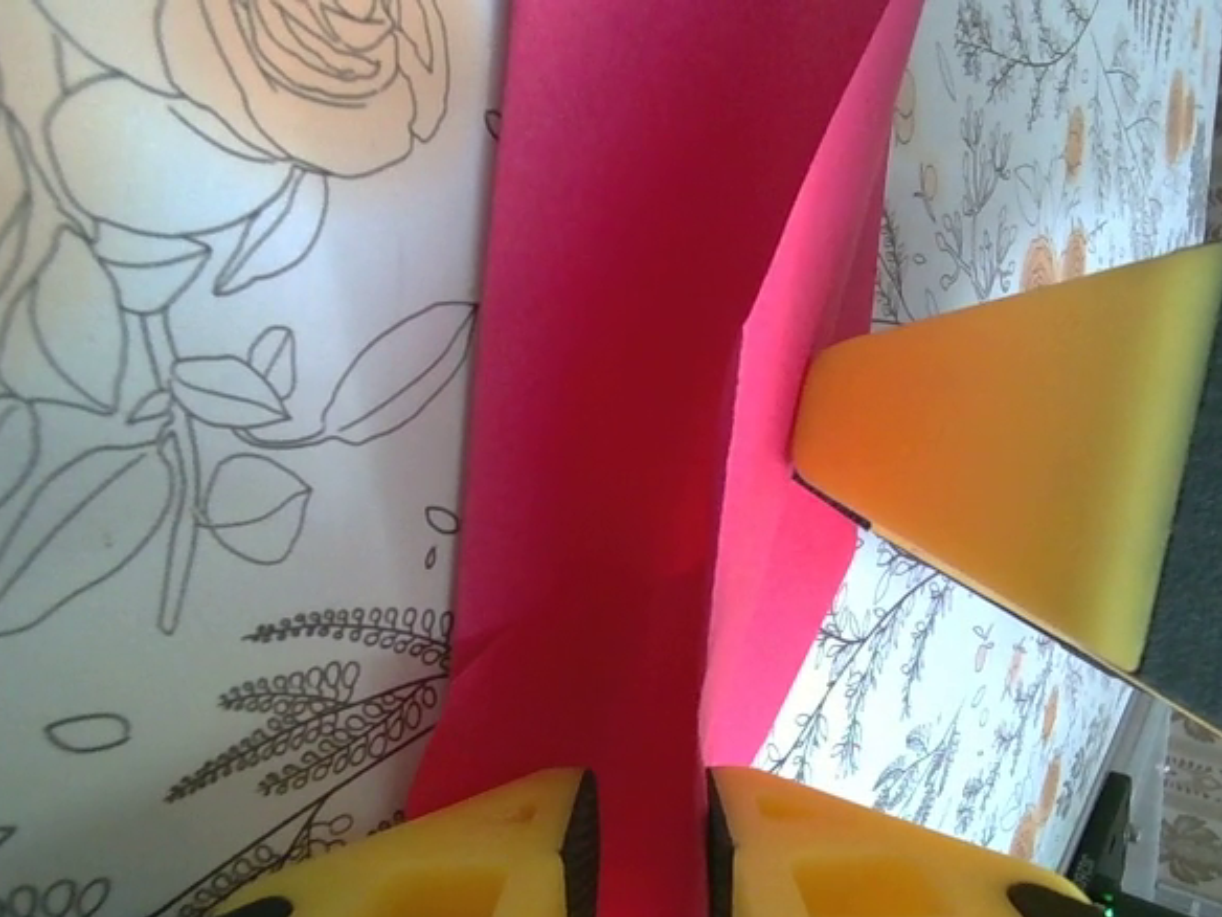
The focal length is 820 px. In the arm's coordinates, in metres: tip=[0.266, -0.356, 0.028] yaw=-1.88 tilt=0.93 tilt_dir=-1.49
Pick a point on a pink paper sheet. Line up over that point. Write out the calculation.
Pink paper sheet: pixel (664, 126)
Spot straight below the gripper: (648, 802)
Gap right in the picture ~ 0.003 m
Gap up in the picture ~ 0.074 m
Picture right, in the arm's axes = (cos(yaw), sin(yaw)) = (cos(-1.88), sin(-1.88)) = (-0.304, -0.953)
Picture up, in the arm's axes = (-sin(yaw), cos(yaw)) = (0.953, -0.304)
Move = gap right * picture right + gap up * picture up = 0.003 * (-0.304, -0.953) + 0.074 * (0.953, -0.304) = (0.070, -0.025) m
New position = tip + move = (0.266, -0.356) + (0.070, -0.025) = (0.336, -0.381) m
Distance to move = sqrt(0.070**2 + (-0.025)**2) = 0.074 m
Lined up already (within 0.02 m)? 0.074 >= 0.02, so no
